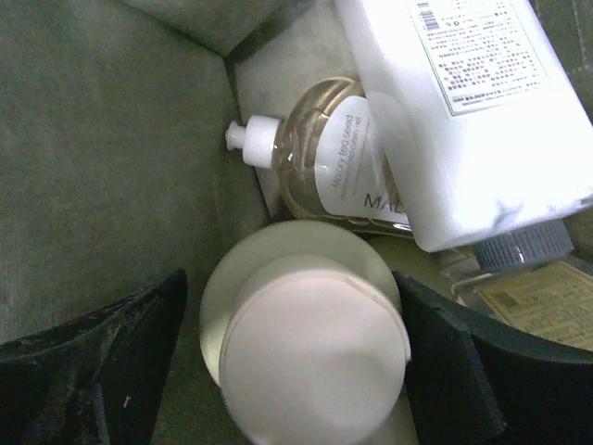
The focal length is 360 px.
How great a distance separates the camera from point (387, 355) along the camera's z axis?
85mm

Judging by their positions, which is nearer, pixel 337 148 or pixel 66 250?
pixel 66 250

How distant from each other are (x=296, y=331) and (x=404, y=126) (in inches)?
4.31

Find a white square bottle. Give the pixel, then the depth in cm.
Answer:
[464,111], 14.7 cm

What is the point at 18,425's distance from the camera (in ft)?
0.20

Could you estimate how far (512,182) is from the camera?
141 mm

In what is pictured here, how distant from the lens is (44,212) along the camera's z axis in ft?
0.32

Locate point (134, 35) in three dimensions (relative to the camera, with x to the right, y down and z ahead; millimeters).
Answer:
(-66, -77, 146)

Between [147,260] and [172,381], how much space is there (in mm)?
45

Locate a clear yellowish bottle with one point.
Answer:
[334,158]

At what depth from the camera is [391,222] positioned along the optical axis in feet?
0.68

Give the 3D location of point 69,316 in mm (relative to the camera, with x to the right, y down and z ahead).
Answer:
(-63, 25, 99)

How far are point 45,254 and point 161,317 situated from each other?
0.04 m

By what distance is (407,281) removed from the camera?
12.6cm

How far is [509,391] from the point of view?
2.56 inches

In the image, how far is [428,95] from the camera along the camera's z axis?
0.15 m

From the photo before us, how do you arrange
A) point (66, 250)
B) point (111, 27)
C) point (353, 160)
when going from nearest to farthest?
1. point (66, 250)
2. point (111, 27)
3. point (353, 160)

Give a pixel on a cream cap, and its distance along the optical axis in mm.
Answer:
[315,361], 84 mm

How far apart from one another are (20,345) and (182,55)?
0.15 metres

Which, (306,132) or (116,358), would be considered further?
(306,132)
